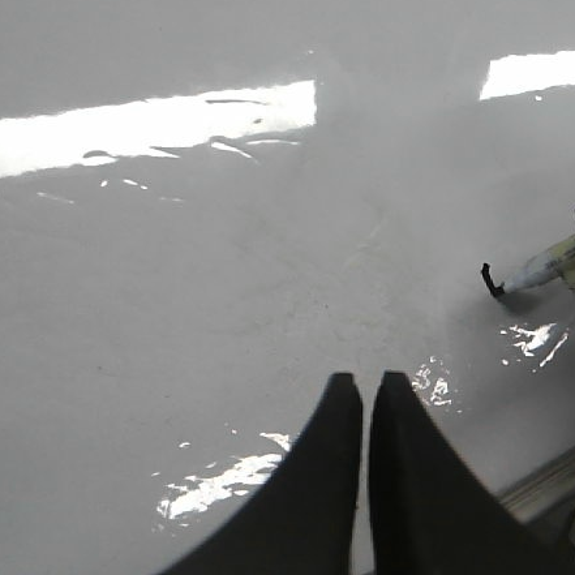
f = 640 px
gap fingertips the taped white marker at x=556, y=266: 237 millimeters.
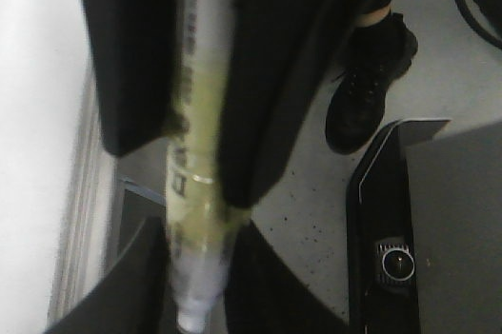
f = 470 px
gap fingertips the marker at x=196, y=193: 39 millimeters.
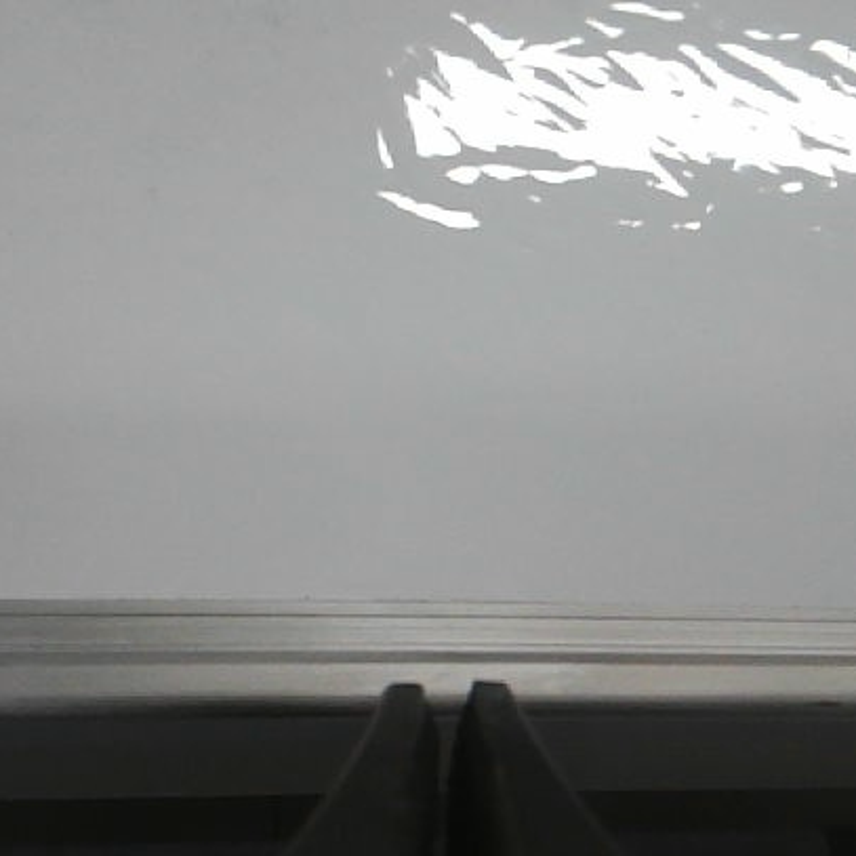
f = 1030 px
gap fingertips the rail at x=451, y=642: 69 millimeters.
